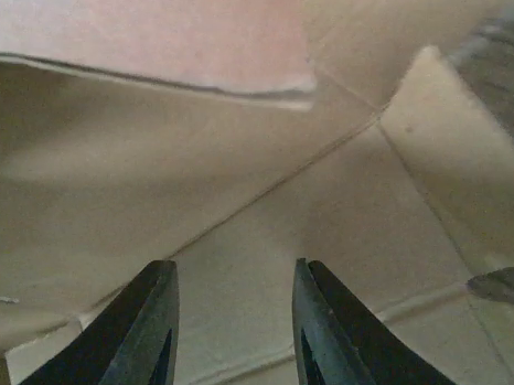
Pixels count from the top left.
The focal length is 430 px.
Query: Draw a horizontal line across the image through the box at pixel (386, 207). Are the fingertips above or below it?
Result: below
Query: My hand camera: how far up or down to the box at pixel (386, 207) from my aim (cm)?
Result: 0.1 centimeters up
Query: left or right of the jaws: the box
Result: right
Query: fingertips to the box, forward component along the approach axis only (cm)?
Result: about 2.8 centimeters
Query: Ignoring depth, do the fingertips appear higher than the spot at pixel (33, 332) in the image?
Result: yes
